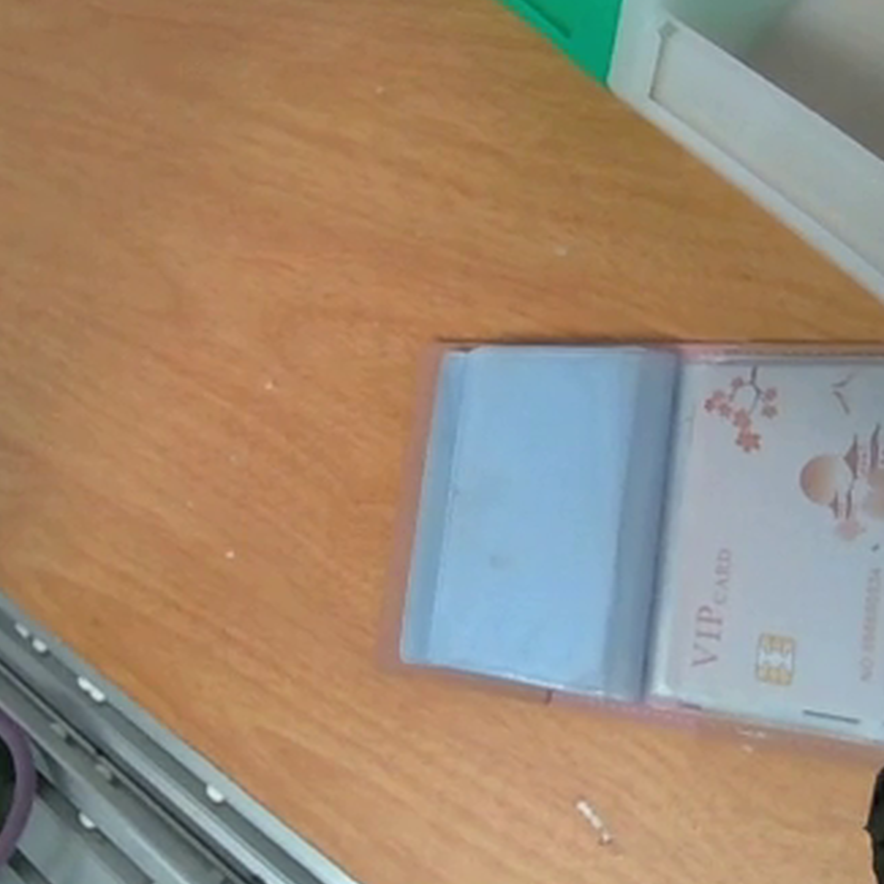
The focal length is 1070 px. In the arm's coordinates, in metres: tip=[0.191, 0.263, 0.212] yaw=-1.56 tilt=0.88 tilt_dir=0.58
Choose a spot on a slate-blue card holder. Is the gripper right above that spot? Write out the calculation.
Slate-blue card holder: at (526, 526)
Spot straight below the gripper: (833, 754)
Gap right in the image ≈ -0.073 m
Gap up in the image ≈ 0.061 m
Image right, in the arm's axes = (cos(yaw), sin(yaw)) = (cos(-1.56), sin(-1.56)) = (0.011, -1.000)
Image up, in the arm's axes = (-sin(yaw), cos(yaw)) = (1.000, 0.011)
Move = gap right * image right + gap up * image up = -0.073 * (0.011, -1.000) + 0.061 * (1.000, 0.011) = (0.060, 0.074) m
Goal = tip + move = (0.191, 0.263) + (0.060, 0.074) = (0.251, 0.337) m
Length of the move = sqrt(0.060^2 + 0.074^2) = 0.095 m
Lined up (within 0.02 m)? 0.095 >= 0.02, so no
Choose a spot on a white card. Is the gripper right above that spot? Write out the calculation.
White card: at (798, 542)
Spot straight below the gripper: (833, 754)
Gap right in the image ≈ -0.001 m
Gap up in the image ≈ 0.051 m
Image right, in the arm's axes = (cos(yaw), sin(yaw)) = (cos(-1.56), sin(-1.56)) = (0.011, -1.000)
Image up, in the arm's axes = (-sin(yaw), cos(yaw)) = (1.000, 0.011)
Move = gap right * image right + gap up * image up = -0.001 * (0.011, -1.000) + 0.051 * (1.000, 0.011) = (0.051, 0.002) m
Goal = tip + move = (0.191, 0.263) + (0.051, 0.002) = (0.242, 0.265) m
Length of the move = sqrt(0.051^2 + 0.002^2) = 0.051 m
Lined up (within 0.02 m)? 0.051 >= 0.02, so no
